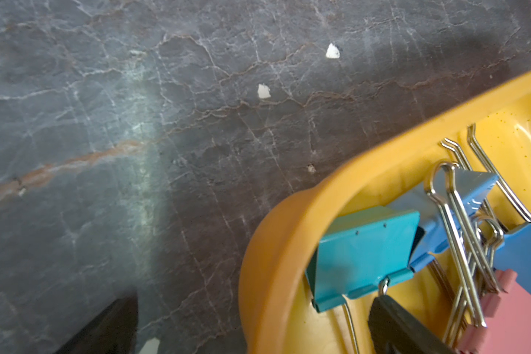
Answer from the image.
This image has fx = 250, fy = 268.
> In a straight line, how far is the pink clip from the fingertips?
~0.123 meters
